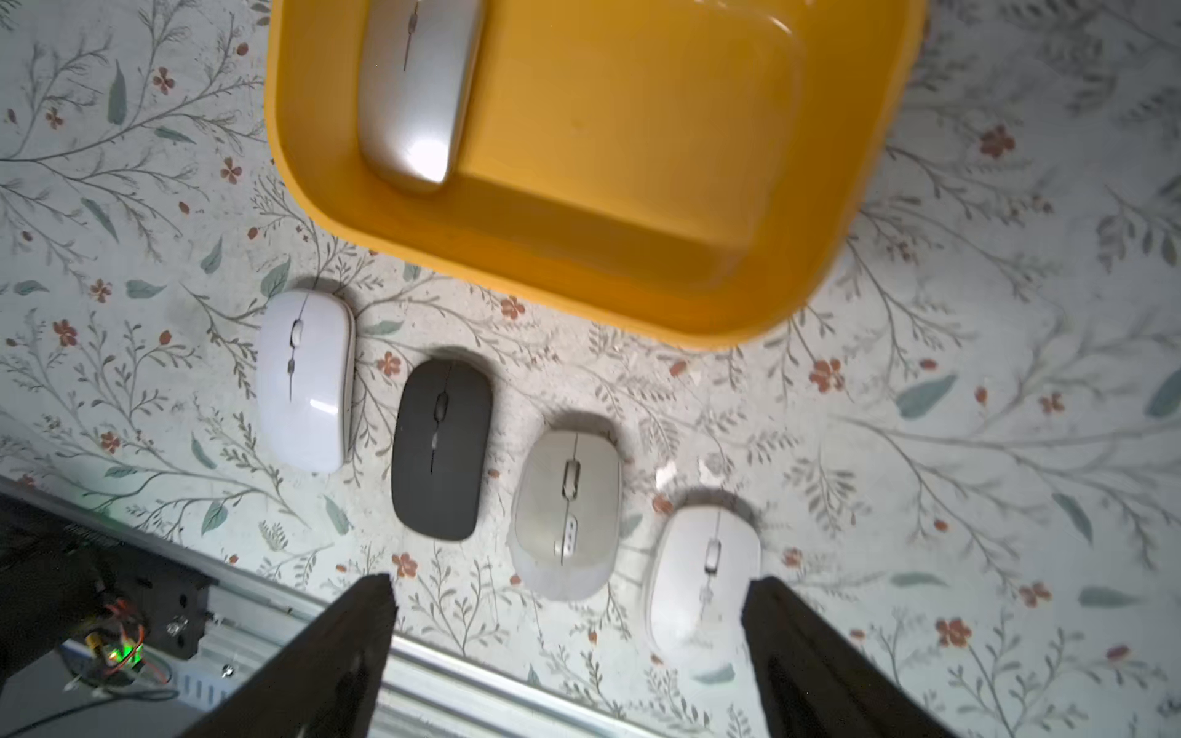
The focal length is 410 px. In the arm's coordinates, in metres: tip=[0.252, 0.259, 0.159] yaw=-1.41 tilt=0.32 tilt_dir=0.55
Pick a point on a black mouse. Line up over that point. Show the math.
Black mouse: at (445, 413)
Spot straight below the gripper: (610, 405)
Offset right in the picture: about -0.096 m
Offset up in the picture: about -0.003 m
Picture right, in the arm's axes = (cos(yaw), sin(yaw)) = (cos(-1.41), sin(-1.41)) = (0.160, -0.987)
Picture up, in the arm's axes = (-sin(yaw), cos(yaw)) = (0.987, 0.160)
Move = offset right * picture right + offset up * picture up = -0.096 * (0.160, -0.987) + (-0.003) * (0.987, 0.160) = (-0.018, 0.094) m
Goal = tip + move = (0.252, 0.259) + (-0.018, 0.094) = (0.234, 0.353) m
Distance to move = sqrt((-0.018)^2 + 0.094^2) = 0.096 m
Lined up already (within 0.02 m)? 0.096 >= 0.02, so no
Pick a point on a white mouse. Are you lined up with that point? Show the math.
White mouse: at (305, 334)
Spot straight below the gripper: (610, 405)
Offset right in the picture: about -0.182 m
Offset up in the picture: about 0.039 m
Picture right, in the arm's axes = (cos(yaw), sin(yaw)) = (cos(-1.41), sin(-1.41)) = (0.160, -0.987)
Picture up, in the arm's axes = (-sin(yaw), cos(yaw)) = (0.987, 0.160)
Move = offset right * picture right + offset up * picture up = -0.182 * (0.160, -0.987) + 0.039 * (0.987, 0.160) = (0.009, 0.186) m
Goal = tip + move = (0.252, 0.259) + (0.009, 0.186) = (0.261, 0.445) m
Distance to move = sqrt(0.009^2 + 0.186^2) = 0.186 m
Lined up (within 0.02 m)? 0.186 >= 0.02, so no
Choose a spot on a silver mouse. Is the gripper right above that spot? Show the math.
Silver mouse: at (420, 34)
Spot straight below the gripper: (610, 405)
Offset right in the picture: about -0.094 m
Offset up in the picture: about 0.178 m
Picture right, in the arm's axes = (cos(yaw), sin(yaw)) = (cos(-1.41), sin(-1.41)) = (0.160, -0.987)
Picture up, in the arm's axes = (-sin(yaw), cos(yaw)) = (0.987, 0.160)
Move = offset right * picture right + offset up * picture up = -0.094 * (0.160, -0.987) + 0.178 * (0.987, 0.160) = (0.161, 0.121) m
Goal = tip + move = (0.252, 0.259) + (0.161, 0.121) = (0.413, 0.380) m
Distance to move = sqrt(0.161^2 + 0.121^2) = 0.201 m
Lined up (within 0.02 m)? 0.201 >= 0.02, so no
